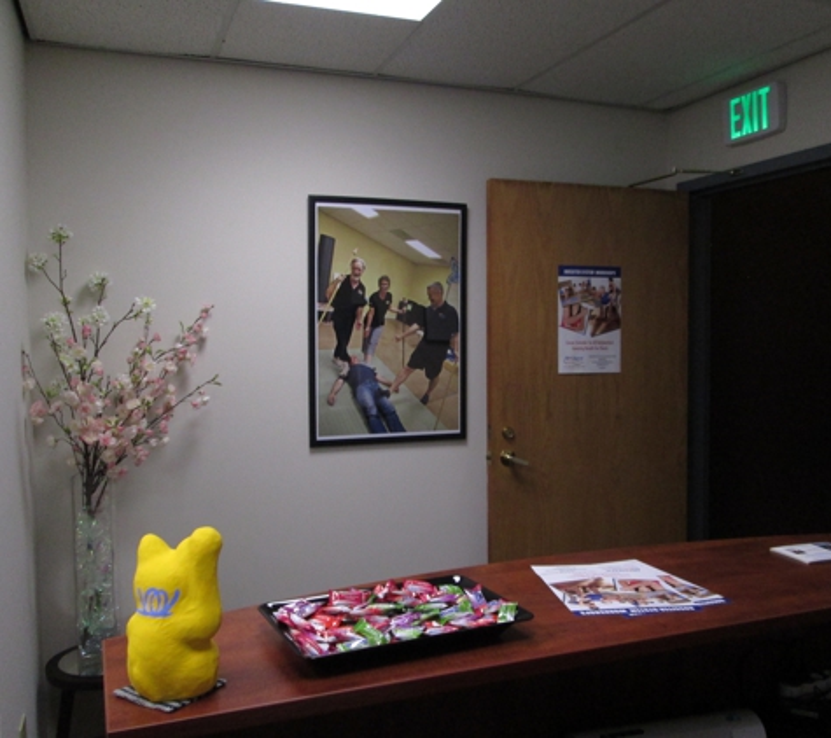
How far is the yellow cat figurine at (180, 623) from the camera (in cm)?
116.8
